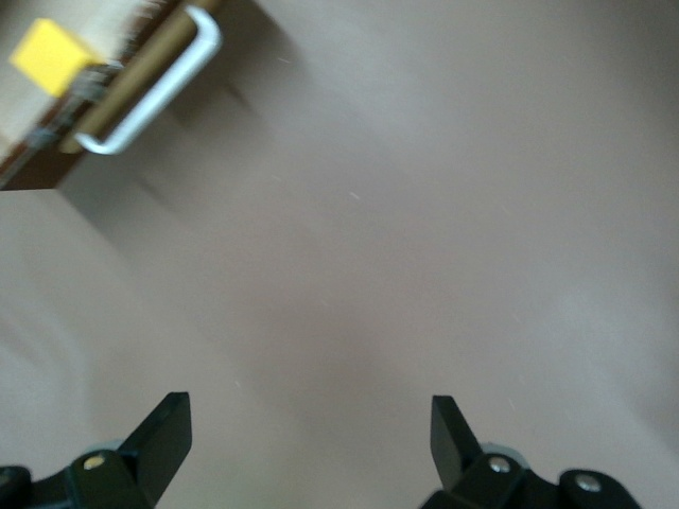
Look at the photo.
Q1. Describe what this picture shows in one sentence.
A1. Two black gripper fingers point over a plain, pale greyish surface, with a yellow block and part of a brown wooden-looking object with a silvery handle in the top left corner.

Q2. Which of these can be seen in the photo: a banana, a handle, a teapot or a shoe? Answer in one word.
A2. Handle

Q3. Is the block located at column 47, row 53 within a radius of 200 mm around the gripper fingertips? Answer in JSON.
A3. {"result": false}

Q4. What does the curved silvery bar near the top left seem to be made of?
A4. It seems to be made of metal.

